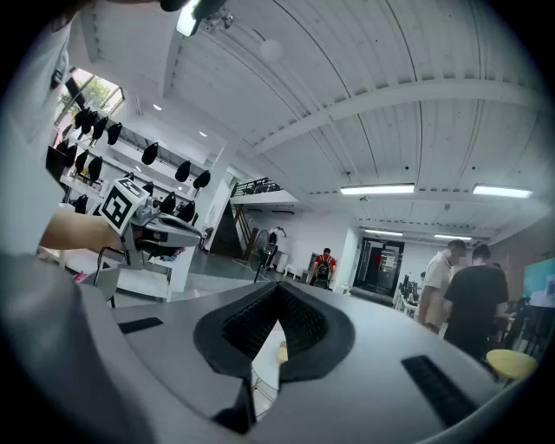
How far from the camera would you say the spot at pixel column 307, row 112 is, in m?

Relative to the camera, the spot at pixel column 307, row 112 sits at a depth of 1.43 m.

Ranking the spot at pixel column 389, row 168 and the spot at pixel column 284, row 173 by distance from the camera, which comes out farther?

Looking at the spot at pixel column 389, row 168 and the spot at pixel column 284, row 173, the one further back is the spot at pixel column 284, row 173.

Is the spot at pixel column 362, row 295 more distant from the camera than 9 m?

No.

